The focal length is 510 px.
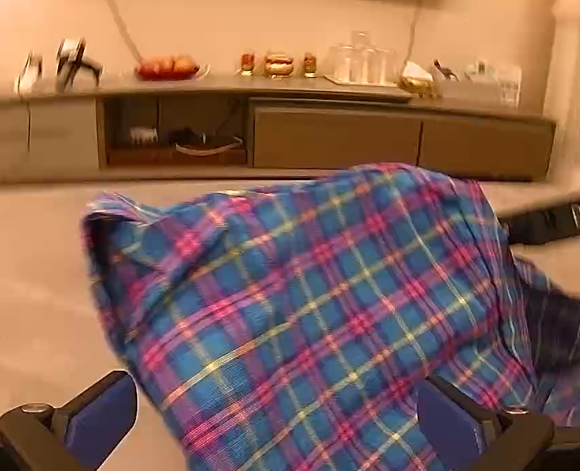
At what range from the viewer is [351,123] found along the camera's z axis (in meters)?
1.685

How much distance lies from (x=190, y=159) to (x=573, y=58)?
149.6cm

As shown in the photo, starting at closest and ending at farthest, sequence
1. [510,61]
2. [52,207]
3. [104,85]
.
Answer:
[52,207] → [104,85] → [510,61]

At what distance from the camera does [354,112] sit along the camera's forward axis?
65.95 inches

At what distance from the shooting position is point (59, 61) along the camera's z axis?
156.2 cm

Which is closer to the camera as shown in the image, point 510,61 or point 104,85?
point 104,85

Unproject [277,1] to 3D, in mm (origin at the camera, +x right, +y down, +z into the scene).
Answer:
(-46, -881, 1790)

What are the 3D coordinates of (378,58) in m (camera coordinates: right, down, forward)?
(0.342, -0.689, 1.892)

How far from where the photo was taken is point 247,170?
5.572ft

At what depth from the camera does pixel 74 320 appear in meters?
0.361

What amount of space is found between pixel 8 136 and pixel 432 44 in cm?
162.3

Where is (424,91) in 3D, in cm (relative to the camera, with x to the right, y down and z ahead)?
(51.2, -55.0, 186.0)

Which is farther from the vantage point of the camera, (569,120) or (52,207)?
(569,120)

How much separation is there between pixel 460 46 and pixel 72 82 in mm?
1500

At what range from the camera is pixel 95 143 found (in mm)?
1581

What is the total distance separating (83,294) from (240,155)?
1.386 metres

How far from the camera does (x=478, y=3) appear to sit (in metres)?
1.849

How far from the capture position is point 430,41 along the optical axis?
1.909 m

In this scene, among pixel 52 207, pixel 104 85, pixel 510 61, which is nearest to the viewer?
pixel 52 207

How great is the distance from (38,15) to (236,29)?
29.95 inches

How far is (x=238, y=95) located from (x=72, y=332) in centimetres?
149.4

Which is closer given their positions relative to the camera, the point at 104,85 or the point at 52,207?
the point at 52,207

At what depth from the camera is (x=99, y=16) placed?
1691 millimetres
